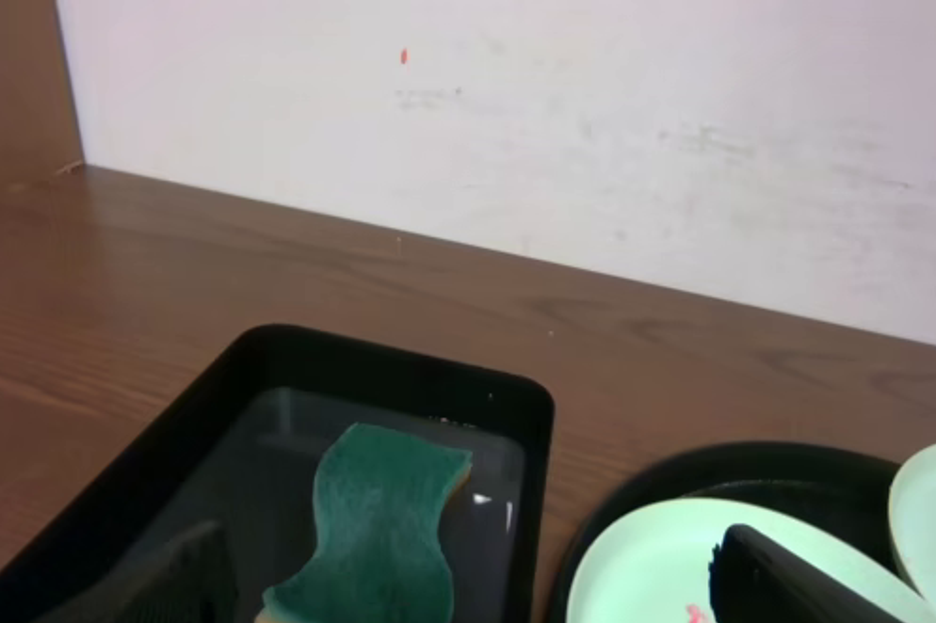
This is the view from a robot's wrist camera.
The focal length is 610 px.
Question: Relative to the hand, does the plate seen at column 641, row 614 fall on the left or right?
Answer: right

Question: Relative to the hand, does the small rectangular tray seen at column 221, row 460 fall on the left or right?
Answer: left

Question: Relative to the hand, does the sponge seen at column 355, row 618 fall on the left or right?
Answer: left

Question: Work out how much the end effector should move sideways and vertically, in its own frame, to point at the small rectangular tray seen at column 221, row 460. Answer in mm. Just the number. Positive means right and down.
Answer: (-136, 130)

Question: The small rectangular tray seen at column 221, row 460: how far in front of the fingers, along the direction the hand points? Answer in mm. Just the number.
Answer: 194

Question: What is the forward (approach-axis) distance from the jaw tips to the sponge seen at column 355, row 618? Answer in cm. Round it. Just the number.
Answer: 9

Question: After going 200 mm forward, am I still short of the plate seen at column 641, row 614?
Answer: no

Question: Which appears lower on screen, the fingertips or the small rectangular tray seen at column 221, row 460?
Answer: the fingertips

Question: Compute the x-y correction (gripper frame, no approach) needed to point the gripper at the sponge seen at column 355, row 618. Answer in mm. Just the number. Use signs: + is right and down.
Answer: (-45, 123)

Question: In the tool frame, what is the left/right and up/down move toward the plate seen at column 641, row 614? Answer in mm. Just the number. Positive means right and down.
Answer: (75, 160)

